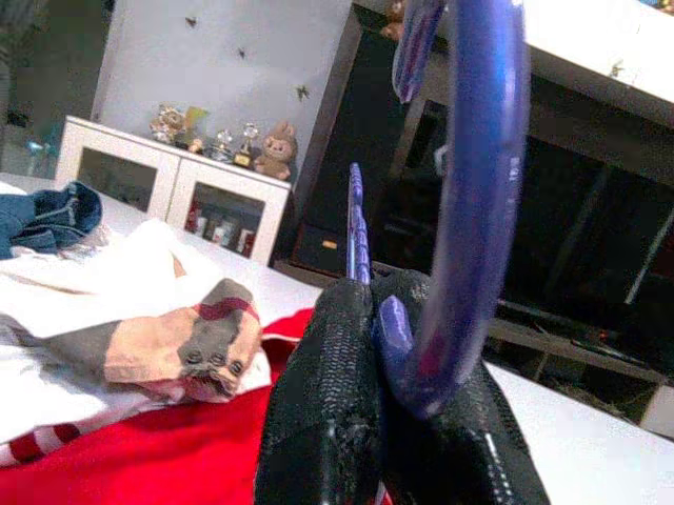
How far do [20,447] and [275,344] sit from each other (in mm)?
192

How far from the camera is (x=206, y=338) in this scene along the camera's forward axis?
311 millimetres

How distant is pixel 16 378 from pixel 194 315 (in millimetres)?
117

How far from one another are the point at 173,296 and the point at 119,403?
9.2cm

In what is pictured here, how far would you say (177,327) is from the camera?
0.314 m

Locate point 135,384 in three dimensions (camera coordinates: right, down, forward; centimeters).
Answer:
(-13.6, 9.4, 28.6)

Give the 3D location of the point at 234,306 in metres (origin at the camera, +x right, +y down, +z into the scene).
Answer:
(-0.085, 0.051, 0.352)

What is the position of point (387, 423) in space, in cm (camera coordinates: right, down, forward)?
(0.8, 2.7, 6.4)

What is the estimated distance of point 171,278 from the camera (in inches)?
14.49

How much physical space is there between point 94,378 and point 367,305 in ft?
0.922

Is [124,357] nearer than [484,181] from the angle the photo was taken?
No

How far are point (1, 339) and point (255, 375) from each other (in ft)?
0.572

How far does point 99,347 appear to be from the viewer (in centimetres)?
27.7

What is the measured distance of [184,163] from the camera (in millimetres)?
1417

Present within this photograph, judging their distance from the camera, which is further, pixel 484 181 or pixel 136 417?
pixel 136 417

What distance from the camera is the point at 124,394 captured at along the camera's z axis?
11.22 inches

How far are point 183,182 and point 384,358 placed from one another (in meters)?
1.477

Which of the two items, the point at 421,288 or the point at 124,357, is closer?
the point at 421,288

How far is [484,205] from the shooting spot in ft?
0.198

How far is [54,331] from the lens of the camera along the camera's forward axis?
281 millimetres

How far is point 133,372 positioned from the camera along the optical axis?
0.268 meters
